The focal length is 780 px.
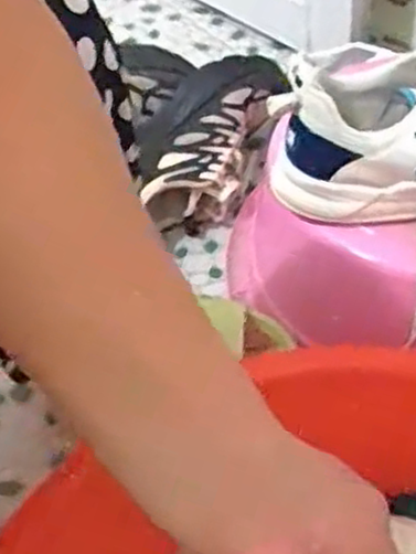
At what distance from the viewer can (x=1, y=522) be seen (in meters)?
0.682

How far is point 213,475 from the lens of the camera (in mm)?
290

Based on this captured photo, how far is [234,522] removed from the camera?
0.295m

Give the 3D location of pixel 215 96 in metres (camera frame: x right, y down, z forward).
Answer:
(0.009, -0.201, 0.856)

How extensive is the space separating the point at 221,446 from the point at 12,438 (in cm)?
47.7

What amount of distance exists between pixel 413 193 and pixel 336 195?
2.39 inches

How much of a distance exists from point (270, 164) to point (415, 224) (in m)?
0.127

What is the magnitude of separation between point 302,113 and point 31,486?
39.5 centimetres

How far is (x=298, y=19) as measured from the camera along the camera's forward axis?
1.047 meters

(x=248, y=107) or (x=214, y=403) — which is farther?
(x=248, y=107)

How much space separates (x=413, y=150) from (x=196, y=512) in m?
0.357

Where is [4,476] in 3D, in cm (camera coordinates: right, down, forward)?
(-17.6, 17.3, 70.3)

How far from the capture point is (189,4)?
1182 mm

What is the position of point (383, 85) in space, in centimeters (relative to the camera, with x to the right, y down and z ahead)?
(14.3, -15.6, 61.8)

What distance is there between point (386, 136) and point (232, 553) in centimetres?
35.8

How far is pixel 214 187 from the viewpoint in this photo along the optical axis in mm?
825

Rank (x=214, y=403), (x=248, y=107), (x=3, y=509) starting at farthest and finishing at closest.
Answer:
(x=248, y=107) → (x=3, y=509) → (x=214, y=403)

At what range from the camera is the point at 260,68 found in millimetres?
866

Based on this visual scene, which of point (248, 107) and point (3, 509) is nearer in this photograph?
point (3, 509)

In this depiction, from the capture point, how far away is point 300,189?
621 millimetres

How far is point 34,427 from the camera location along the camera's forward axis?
72.8 cm

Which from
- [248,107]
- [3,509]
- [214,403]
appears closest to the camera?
[214,403]
